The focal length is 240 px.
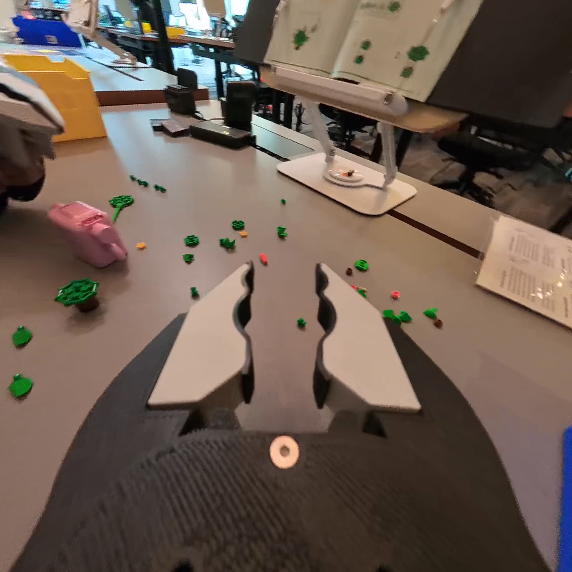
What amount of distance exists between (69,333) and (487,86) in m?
0.41

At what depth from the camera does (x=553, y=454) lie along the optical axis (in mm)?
160

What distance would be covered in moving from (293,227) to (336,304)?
24.1 cm

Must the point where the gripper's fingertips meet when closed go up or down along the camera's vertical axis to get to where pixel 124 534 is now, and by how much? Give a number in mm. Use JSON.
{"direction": "down", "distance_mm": 55}

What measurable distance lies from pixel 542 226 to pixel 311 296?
259.9 centimetres

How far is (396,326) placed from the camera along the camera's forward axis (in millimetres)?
88

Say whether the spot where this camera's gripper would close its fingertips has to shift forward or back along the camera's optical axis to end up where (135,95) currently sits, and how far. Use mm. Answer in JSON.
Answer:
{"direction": "forward", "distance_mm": 539}

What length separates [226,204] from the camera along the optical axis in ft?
1.15

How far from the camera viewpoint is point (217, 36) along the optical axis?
225.8cm

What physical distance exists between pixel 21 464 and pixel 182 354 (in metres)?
0.15

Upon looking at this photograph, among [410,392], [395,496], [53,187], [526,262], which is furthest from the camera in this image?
[53,187]

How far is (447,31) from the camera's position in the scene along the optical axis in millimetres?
224

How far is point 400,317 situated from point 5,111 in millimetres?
367

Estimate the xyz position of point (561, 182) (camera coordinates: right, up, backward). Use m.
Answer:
(3.002, 1.127, -2.613)

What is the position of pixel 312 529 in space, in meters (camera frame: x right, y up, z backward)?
(0.004, -0.041, -0.040)

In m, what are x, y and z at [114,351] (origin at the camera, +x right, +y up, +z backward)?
(-0.131, -0.050, -0.184)

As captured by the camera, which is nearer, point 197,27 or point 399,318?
point 399,318

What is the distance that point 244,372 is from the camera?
0.07 metres

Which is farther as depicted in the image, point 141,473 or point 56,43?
point 56,43

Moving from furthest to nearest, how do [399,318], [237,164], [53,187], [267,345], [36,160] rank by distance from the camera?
[237,164] → [53,187] → [36,160] → [399,318] → [267,345]

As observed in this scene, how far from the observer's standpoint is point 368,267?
0.28 m

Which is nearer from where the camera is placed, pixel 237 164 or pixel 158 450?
pixel 158 450

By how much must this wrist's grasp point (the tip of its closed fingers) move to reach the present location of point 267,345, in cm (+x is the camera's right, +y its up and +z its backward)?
(-1.5, -6.4, -4.6)

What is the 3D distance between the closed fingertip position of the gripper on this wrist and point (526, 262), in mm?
345

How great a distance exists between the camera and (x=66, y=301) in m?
0.19

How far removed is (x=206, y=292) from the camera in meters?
0.23

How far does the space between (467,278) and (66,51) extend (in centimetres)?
193.2
